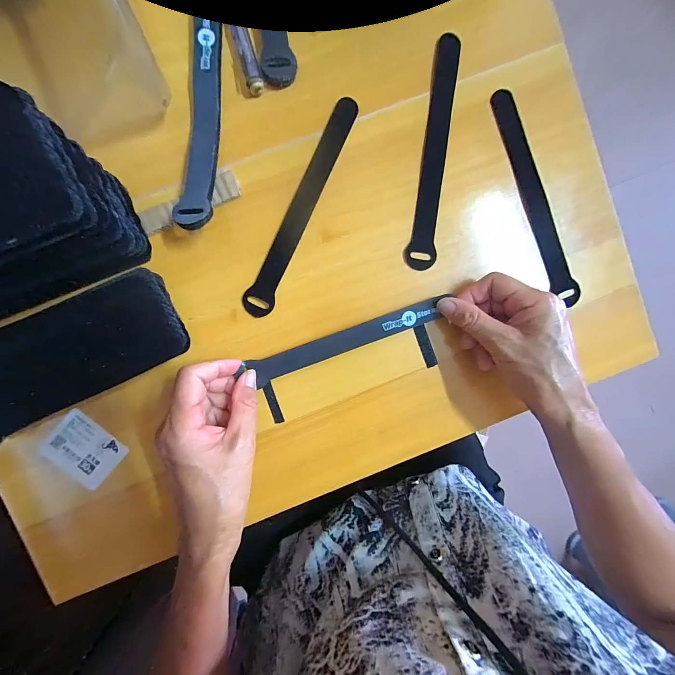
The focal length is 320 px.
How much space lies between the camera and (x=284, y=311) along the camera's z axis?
27.4 centimetres

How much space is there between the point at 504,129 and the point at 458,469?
1.076ft

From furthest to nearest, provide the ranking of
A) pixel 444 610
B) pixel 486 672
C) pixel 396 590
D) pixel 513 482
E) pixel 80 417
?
1. pixel 513 482
2. pixel 80 417
3. pixel 396 590
4. pixel 444 610
5. pixel 486 672

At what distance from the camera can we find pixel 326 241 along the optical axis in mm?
275

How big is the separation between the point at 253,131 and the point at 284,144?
0.027 metres

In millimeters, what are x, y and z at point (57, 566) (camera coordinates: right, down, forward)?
(-364, 298, 410)

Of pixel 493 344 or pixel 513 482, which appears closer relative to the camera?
pixel 493 344

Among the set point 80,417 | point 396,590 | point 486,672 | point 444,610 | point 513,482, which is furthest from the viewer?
point 513,482

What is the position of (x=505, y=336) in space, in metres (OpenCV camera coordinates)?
(0.128, -0.001, 0.241)

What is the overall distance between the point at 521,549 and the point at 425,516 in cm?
8.1

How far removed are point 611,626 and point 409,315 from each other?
0.245m

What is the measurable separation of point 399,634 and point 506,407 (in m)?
0.208

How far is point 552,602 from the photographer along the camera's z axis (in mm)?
200

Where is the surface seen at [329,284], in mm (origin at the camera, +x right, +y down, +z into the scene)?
(-7, -46, 275)

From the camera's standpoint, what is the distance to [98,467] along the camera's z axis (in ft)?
0.900

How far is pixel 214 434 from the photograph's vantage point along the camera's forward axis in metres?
0.228

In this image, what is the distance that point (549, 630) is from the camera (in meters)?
0.187

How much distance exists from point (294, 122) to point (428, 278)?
6.98 inches

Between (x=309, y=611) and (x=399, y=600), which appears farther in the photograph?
(x=309, y=611)

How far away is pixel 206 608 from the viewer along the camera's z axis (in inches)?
8.60

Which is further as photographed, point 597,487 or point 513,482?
point 513,482

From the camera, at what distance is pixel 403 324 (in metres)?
0.279

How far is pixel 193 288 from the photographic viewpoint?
10.72 inches
